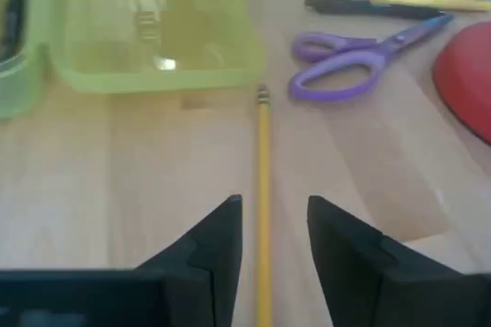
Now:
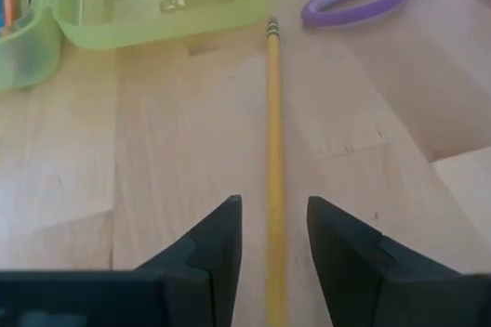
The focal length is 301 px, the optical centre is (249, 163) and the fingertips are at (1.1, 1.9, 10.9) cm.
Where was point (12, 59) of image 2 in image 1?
out of view
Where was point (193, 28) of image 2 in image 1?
[189, 83]
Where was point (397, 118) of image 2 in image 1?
[361, 199]
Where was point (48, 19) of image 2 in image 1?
[42, 60]
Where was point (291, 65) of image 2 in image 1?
[278, 136]
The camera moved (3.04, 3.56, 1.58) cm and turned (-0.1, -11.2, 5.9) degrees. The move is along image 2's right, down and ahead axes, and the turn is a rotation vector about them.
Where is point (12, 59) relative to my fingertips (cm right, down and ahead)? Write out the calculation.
Match in image 1: out of view, so can't triangulate
Depth ~ 17.5 cm
Right of the camera ~ -14.0 cm
Down from the camera ~ -6.1 cm
From the fingertips = (right, down, depth) - fingertips = (-14.0, -6.1, 17.5) - (1.1, 1.9, 10.9) = (-15.1, -8.0, 6.6) cm
Is that point where the fingertips would close? no
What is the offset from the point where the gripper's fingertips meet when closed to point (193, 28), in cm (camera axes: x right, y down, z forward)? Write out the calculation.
Match in image 1: (189, 83)
Lens distortion: small
Without the rotation = (189, 83) rotated by (0.1, 11.2, -5.9) degrees = (241, 88)
Parallax in y = 88 - 28 = 60 px
Pixels from centre = 88 - 163 = -75 px
Depth = (focal length * move down - pixels from centre * move ahead) / parallax = (301 * 3.56 - (-75) * 1.58) / 60 = (1071.56 - (-118.5)) / 60 = 1190.06 / 60 = 19.8 cm
Right of the camera = (x - centre x) * depth / focal length = (193 - 249) * 19.8 / 301 = -3.7 cm
Down from the camera = (y - centre y) * depth / focal length = (28 - 163) * 19.8 / 301 = -8.9 cm
From the fingertips = (right, down, depth) - fingertips = (-3.7, -8.9, 19.8) - (1.1, 1.9, 10.9) = (-4.8, -10.8, 8.9) cm
Is that point where the fingertips would close? no
